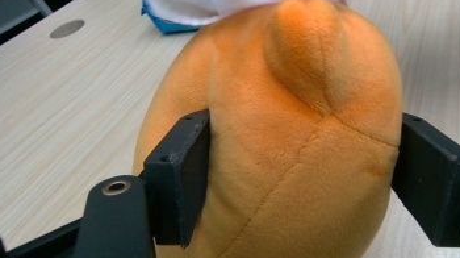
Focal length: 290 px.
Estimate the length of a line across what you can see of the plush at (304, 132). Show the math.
Actual span ≈ 8.9 cm
Opposite edges: (139, 132), (400, 132)
Apparent span = 400 − 139 = 261 px
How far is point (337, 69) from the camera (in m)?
0.075
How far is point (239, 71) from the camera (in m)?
0.084
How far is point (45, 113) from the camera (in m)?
0.282
